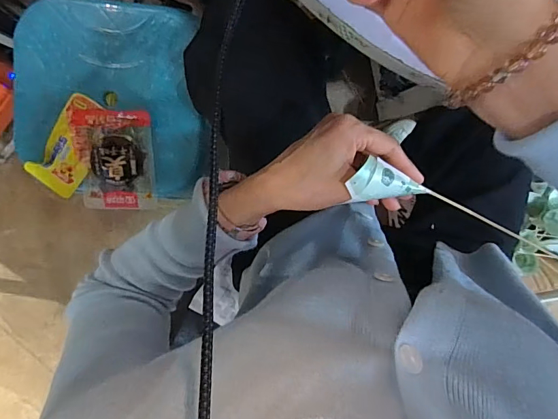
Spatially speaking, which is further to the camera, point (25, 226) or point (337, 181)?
point (25, 226)

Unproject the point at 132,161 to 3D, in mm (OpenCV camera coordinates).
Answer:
(-207, -68, 572)

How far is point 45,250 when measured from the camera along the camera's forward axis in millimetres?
1035

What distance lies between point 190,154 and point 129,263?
0.848 ft

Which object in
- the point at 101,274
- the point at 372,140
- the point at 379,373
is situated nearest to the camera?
the point at 379,373

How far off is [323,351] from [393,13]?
19.3 centimetres

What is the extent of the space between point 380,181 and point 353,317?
0.121 meters

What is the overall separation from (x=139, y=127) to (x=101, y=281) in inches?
10.65

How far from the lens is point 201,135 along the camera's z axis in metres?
0.597

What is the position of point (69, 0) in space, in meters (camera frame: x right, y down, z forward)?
(-0.286, -0.286, 0.554)

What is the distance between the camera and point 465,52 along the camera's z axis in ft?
0.602

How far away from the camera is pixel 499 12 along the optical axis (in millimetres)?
167

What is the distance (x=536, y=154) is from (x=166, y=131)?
491 mm

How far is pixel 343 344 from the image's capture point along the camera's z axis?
22.9 cm

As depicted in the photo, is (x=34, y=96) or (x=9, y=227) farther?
(x=9, y=227)

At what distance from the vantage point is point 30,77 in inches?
22.17

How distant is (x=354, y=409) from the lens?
0.189 meters

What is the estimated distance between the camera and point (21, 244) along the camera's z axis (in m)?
1.034

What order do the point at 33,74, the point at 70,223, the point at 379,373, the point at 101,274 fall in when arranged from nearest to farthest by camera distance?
the point at 379,373 → the point at 101,274 → the point at 33,74 → the point at 70,223

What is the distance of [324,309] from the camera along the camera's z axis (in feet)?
0.829

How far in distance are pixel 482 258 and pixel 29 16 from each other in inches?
25.55

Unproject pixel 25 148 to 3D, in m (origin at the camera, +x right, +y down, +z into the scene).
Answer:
(-0.367, -0.088, 0.586)

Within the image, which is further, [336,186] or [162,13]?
[162,13]
